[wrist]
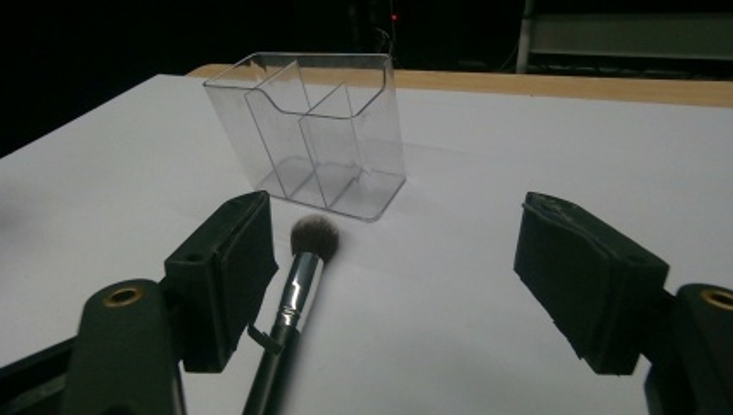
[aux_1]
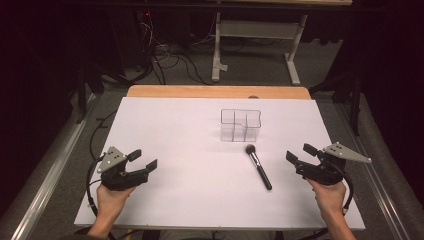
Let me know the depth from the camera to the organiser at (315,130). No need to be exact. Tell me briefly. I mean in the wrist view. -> 24 centimeters, roughly.
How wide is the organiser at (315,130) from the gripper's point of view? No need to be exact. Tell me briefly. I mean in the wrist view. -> Around 13 centimeters across.
